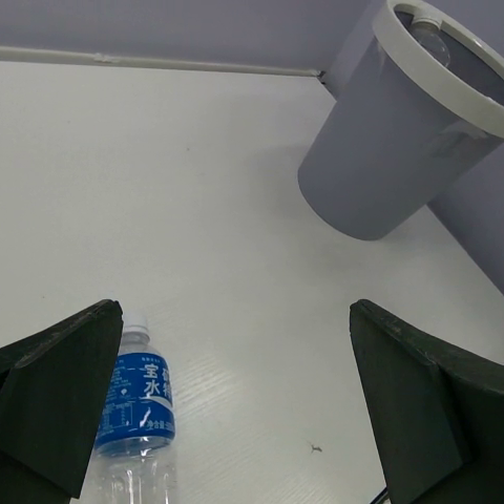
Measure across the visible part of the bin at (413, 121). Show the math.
Physical span: about 34.4 cm
Edges: (334, 227), (480, 41)
Apparent span = sqrt((480 - 334)^2 + (227 - 41)^2) = 236 px
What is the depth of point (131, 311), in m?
0.42
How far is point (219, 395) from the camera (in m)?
0.41
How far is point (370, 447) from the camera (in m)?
0.45
